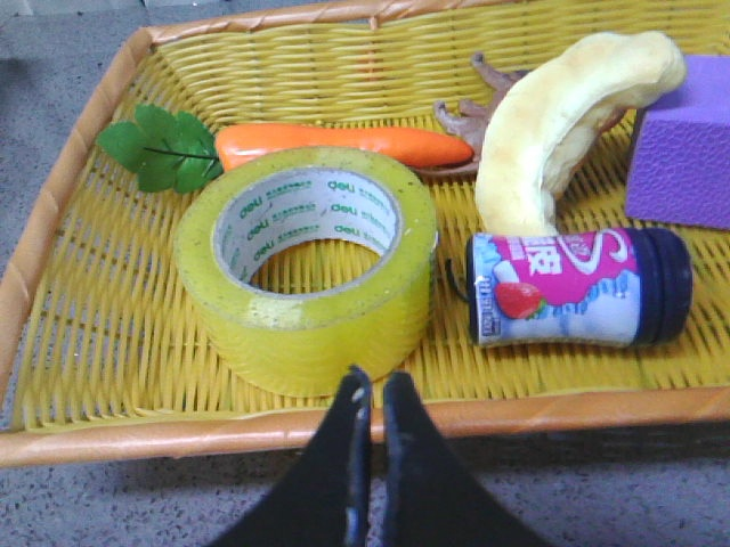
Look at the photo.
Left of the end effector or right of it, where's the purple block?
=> right
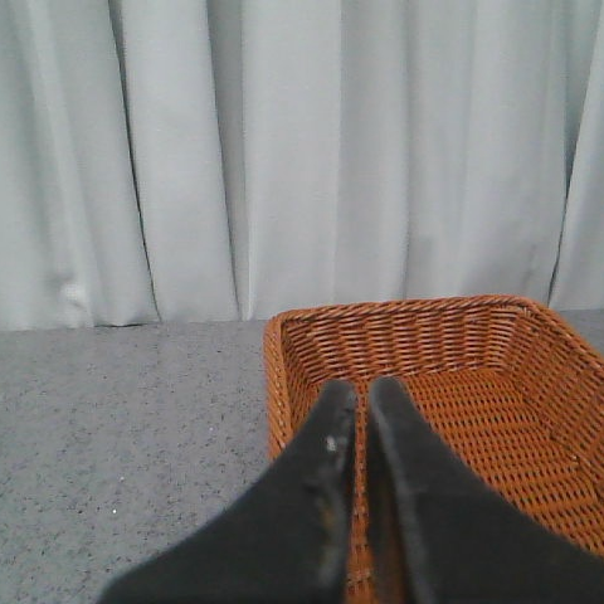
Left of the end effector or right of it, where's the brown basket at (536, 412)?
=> right
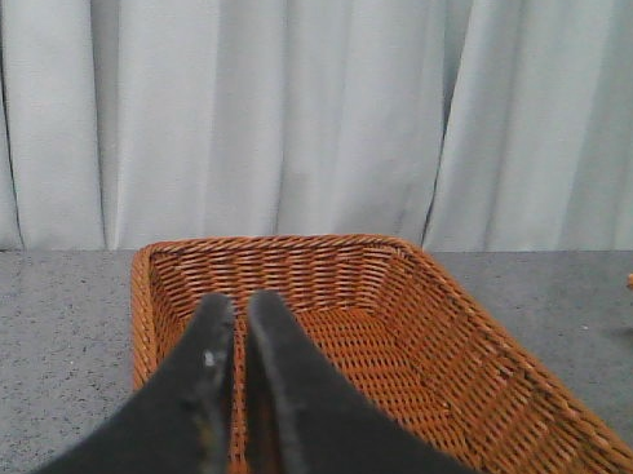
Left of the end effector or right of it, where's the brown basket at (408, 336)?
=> right
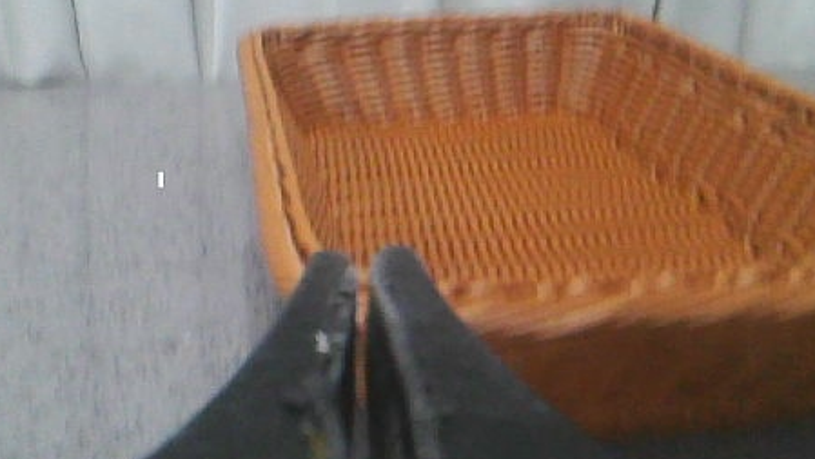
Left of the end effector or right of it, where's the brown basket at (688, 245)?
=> right
